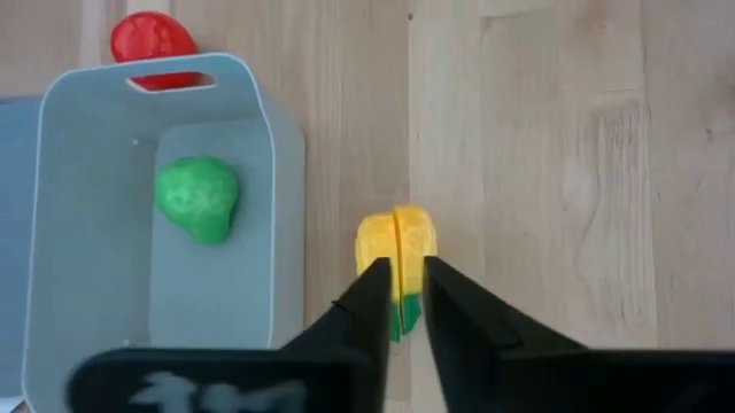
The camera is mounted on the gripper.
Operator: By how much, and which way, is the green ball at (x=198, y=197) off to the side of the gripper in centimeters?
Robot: 12 centimetres to the left
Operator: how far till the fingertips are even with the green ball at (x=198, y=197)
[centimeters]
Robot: 12 centimetres
